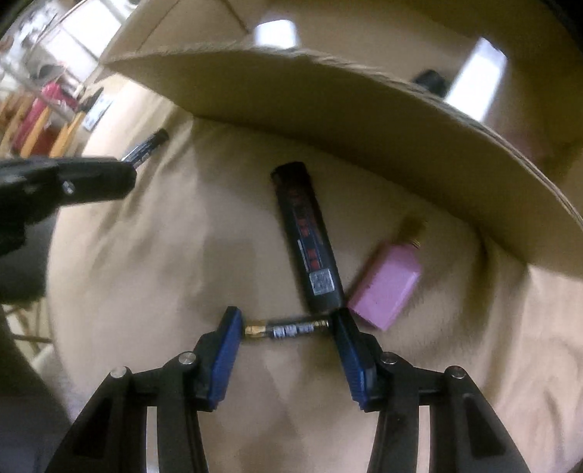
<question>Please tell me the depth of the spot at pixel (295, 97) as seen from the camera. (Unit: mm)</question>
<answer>71</answer>
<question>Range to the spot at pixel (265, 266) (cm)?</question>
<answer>12.1</answer>
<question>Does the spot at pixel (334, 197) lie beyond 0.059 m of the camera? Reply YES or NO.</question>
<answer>YES.</answer>
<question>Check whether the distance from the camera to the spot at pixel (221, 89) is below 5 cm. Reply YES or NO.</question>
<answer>NO.</answer>
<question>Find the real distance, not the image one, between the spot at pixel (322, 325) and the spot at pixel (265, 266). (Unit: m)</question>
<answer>0.042</answer>
